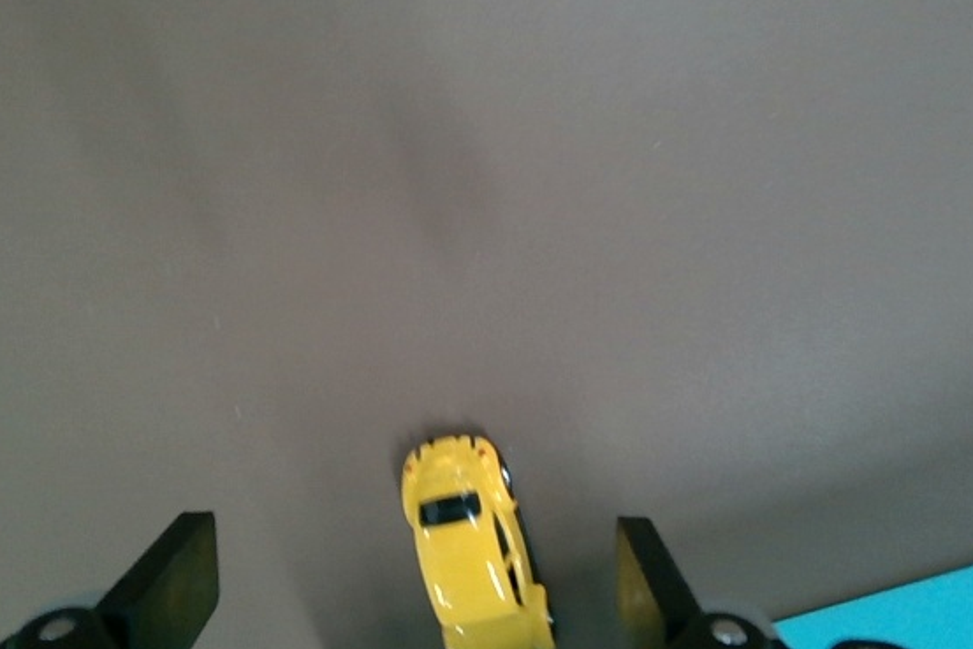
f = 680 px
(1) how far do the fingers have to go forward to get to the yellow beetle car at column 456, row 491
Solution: The gripper's remaining advance to be level with the yellow beetle car at column 456, row 491 is 11.2 centimetres.
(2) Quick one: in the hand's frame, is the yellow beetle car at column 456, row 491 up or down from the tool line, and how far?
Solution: The up/down move of the end effector in its own frame that lines it up with the yellow beetle car at column 456, row 491 is 3.9 centimetres down.
